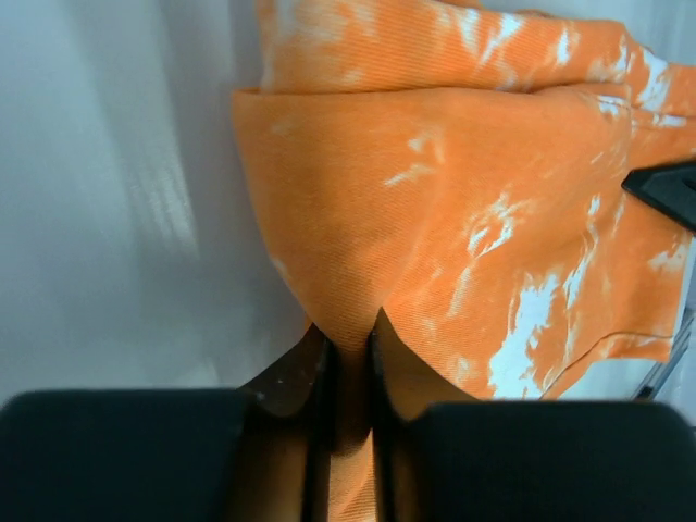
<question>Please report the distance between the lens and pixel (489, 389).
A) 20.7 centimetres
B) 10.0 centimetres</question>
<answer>A)</answer>
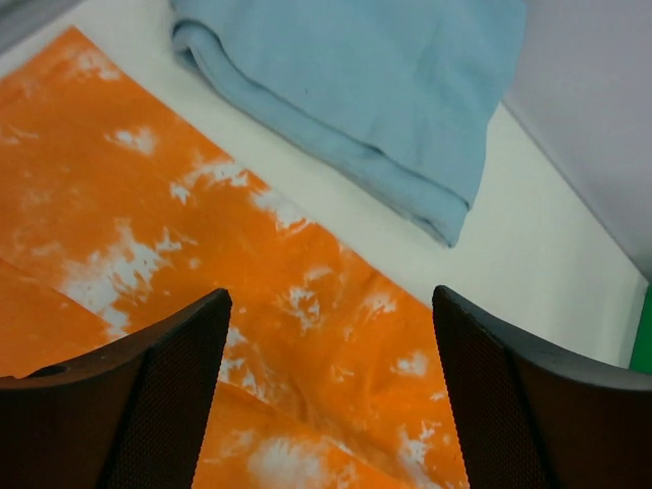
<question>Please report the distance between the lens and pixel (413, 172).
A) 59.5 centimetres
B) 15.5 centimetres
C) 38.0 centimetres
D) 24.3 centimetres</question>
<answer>C)</answer>
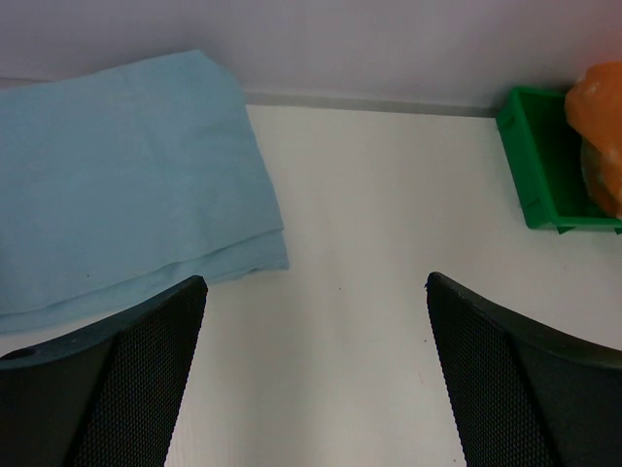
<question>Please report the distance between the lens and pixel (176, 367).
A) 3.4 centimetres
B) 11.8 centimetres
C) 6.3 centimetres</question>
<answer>B)</answer>
